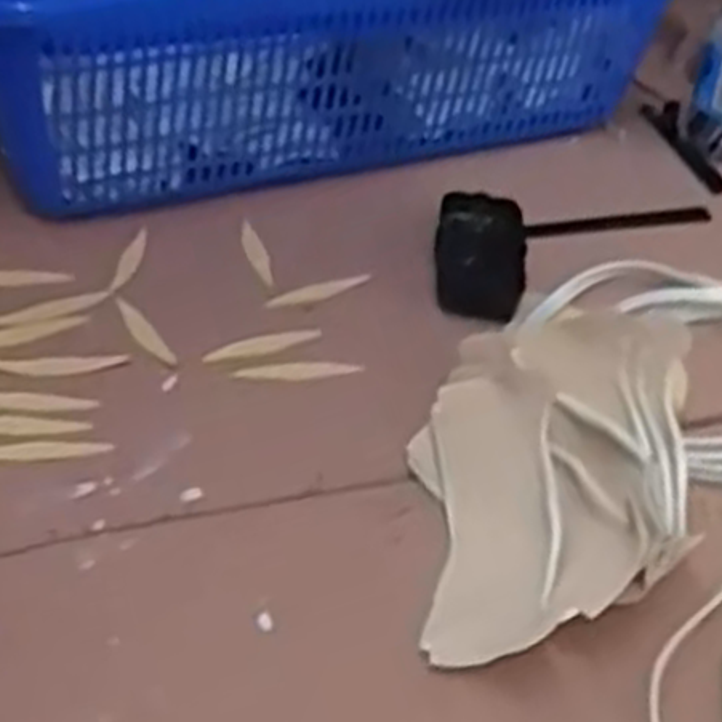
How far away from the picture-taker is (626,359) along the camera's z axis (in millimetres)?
608

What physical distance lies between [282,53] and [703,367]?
1.016ft

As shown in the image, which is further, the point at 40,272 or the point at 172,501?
the point at 40,272

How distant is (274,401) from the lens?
66.7 centimetres

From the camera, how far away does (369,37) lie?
75.7cm

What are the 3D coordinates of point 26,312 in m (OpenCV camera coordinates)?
(-0.184, -0.027, 0.702)

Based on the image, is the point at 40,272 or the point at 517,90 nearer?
the point at 40,272

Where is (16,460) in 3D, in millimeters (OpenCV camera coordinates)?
(-165, 47, 615)

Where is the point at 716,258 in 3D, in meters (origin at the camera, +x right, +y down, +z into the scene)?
(0.237, -0.068, 0.831)

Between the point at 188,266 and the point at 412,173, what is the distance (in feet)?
0.63

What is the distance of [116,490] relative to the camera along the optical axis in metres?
0.60

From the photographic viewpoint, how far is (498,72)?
0.83 m

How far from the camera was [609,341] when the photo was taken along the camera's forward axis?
1.988 feet

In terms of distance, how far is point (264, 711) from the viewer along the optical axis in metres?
0.51

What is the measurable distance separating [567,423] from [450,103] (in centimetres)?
31.9

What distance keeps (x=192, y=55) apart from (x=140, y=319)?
16.0 cm

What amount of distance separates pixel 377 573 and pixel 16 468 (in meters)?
0.18

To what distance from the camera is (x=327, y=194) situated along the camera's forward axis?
835mm

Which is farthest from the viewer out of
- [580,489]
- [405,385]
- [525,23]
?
[525,23]

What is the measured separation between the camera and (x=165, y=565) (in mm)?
563

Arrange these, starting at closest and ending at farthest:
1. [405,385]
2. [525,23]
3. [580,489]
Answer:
[580,489] → [405,385] → [525,23]

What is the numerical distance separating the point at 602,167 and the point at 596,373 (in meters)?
0.34

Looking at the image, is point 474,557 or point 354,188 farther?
point 354,188
